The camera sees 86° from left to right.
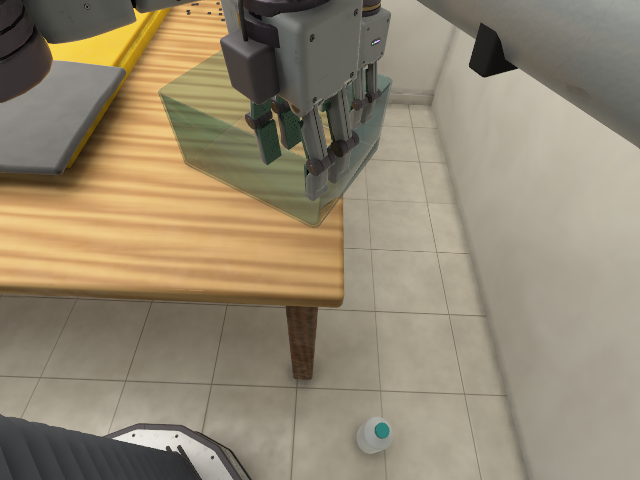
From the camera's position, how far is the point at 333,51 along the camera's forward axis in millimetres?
220

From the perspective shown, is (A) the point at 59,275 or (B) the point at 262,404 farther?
(B) the point at 262,404

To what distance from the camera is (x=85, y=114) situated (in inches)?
30.13

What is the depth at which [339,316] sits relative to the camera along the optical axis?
1.378 m

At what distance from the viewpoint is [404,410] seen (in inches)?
46.89

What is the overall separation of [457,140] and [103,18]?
1762mm

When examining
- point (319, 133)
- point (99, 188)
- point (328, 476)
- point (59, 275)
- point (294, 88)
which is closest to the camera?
point (294, 88)

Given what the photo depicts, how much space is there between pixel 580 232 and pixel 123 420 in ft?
4.920

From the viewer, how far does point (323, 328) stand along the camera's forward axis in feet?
4.420

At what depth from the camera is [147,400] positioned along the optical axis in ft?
3.867

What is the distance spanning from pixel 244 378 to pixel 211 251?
743mm

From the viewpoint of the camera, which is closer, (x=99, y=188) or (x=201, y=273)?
(x=201, y=273)

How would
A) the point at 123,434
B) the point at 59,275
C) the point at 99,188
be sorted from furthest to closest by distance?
the point at 123,434, the point at 99,188, the point at 59,275

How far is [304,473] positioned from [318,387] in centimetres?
25.6

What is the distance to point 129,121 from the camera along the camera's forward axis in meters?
0.871

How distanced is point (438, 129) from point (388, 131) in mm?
301

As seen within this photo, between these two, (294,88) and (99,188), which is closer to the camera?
(294,88)

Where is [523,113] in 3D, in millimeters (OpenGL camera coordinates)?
(712, 442, -1205)

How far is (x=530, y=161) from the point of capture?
115.2cm

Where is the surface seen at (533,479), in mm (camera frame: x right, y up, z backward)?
(660, -741, -1065)

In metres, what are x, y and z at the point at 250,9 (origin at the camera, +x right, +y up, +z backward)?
(-0.041, 0.136, -0.204)

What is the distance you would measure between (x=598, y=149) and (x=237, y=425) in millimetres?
1324

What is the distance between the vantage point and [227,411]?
3.834 ft
